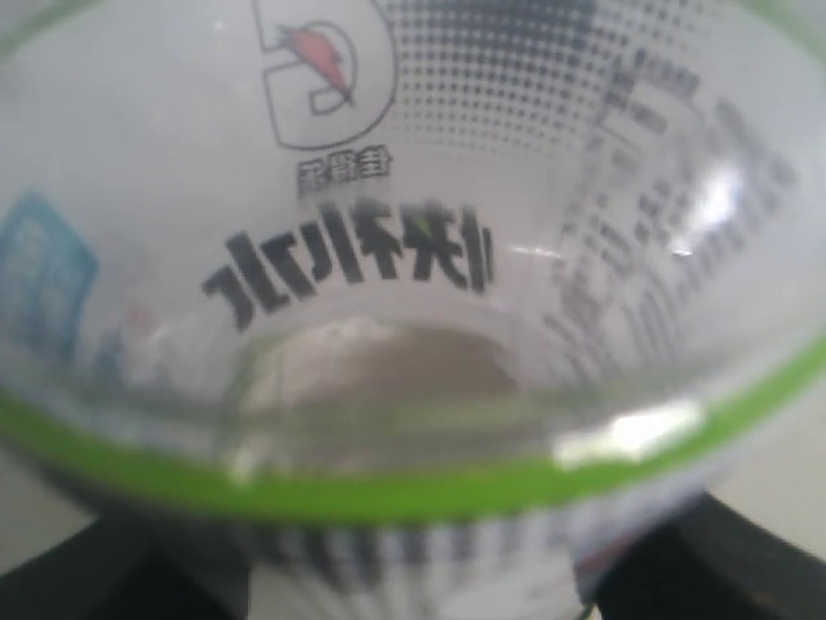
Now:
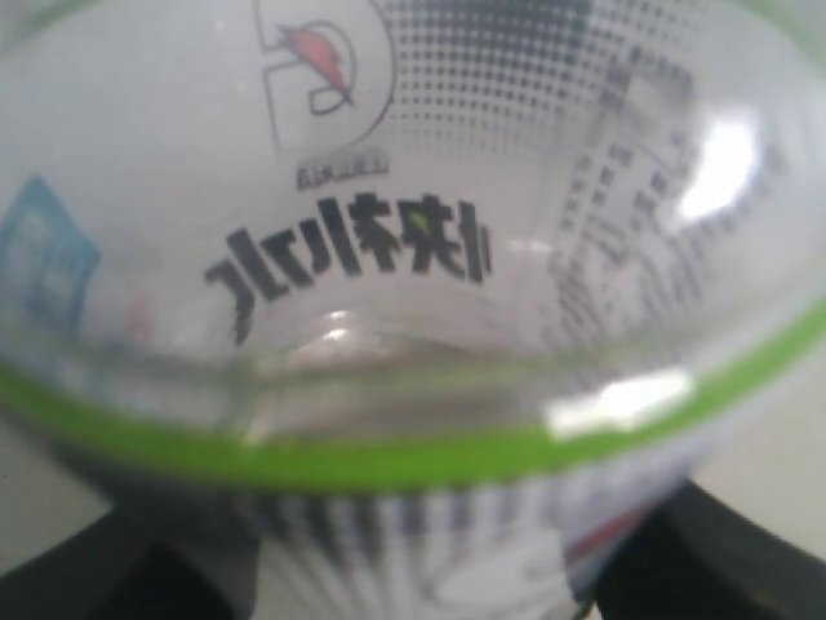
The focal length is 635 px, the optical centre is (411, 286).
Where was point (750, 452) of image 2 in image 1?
[748, 460]
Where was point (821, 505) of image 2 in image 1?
[818, 514]
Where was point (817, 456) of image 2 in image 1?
[815, 465]
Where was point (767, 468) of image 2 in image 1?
[765, 476]
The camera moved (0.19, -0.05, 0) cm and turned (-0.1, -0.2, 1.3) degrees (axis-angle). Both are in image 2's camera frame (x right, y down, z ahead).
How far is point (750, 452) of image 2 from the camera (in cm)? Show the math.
Same point in image 1: (748, 460)
Lens distortion: small
With the camera's turn undone = (748, 460) rotated by (0.1, 0.2, -1.3) degrees = (755, 451)
Shift in x = 755 - 750 = 5 px, too small to triangulate
Depth by eye ~ 23.1 cm
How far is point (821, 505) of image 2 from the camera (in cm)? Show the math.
Same point in image 1: (818, 514)
Lens distortion: small
With the camera's turn undone = (818, 514) rotated by (0.1, 0.2, -1.3) degrees = (826, 504)
Shift in x = 826 - 821 = 5 px, too small to triangulate
Depth by eye ~ 22.6 cm
